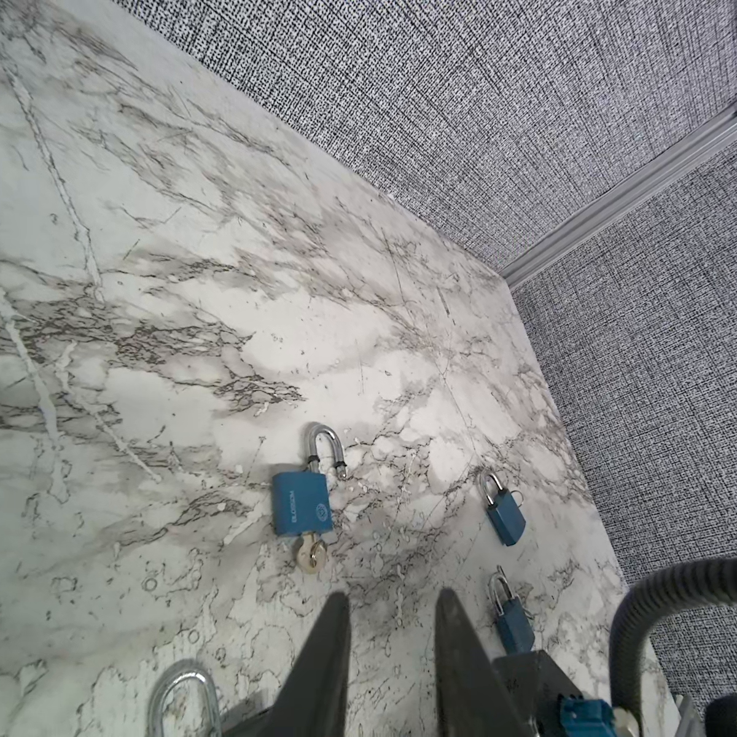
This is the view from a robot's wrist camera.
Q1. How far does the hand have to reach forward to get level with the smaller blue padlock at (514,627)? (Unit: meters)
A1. 0.164 m

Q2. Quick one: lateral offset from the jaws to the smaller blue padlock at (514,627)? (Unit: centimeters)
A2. Right 10.9 cm

